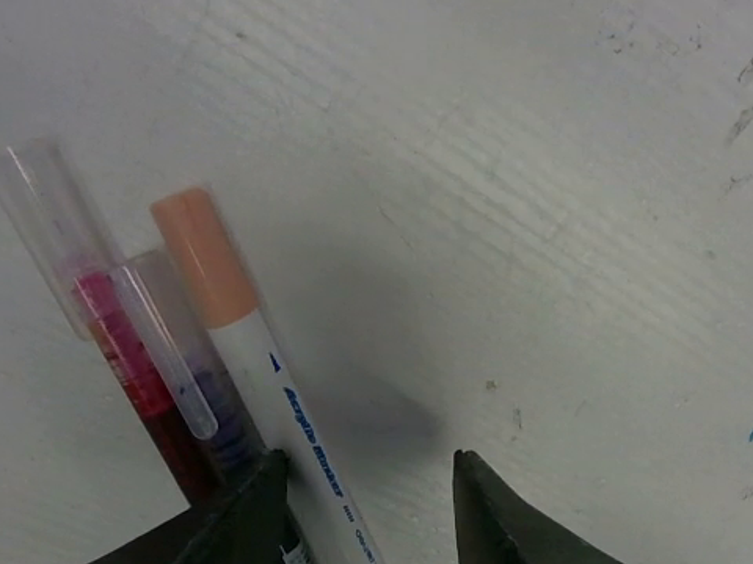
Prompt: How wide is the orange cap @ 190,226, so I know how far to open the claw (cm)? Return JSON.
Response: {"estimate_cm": 1.3}

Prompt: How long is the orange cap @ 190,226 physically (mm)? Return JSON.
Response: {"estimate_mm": 31}

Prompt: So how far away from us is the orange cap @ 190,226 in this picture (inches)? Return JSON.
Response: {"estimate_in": 5.3}

